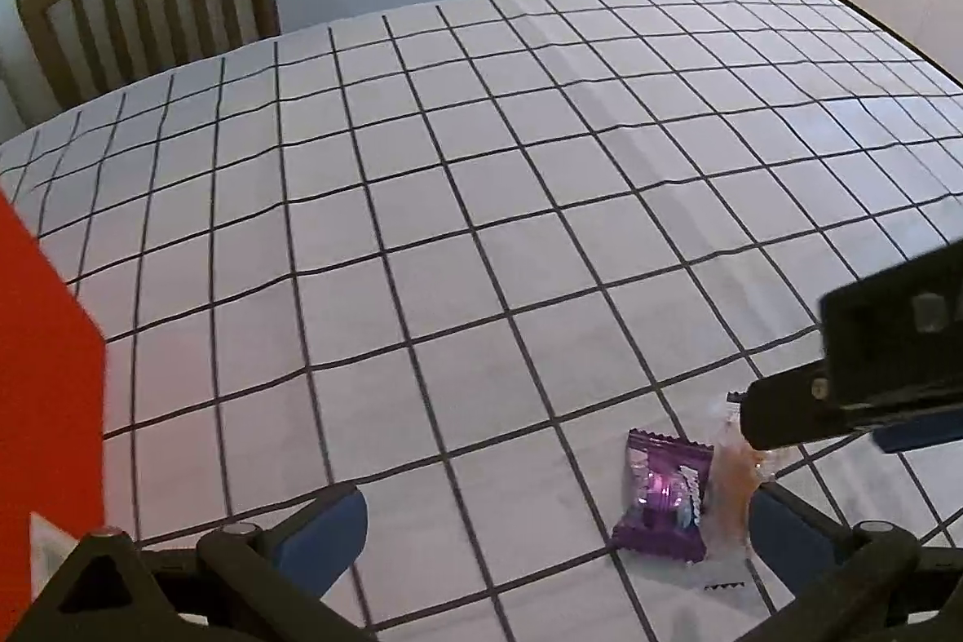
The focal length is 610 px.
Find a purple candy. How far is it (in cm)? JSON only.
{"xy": [668, 471], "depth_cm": 18.0}
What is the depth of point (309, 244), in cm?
23.3
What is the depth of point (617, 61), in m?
0.328
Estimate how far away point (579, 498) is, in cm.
18.0
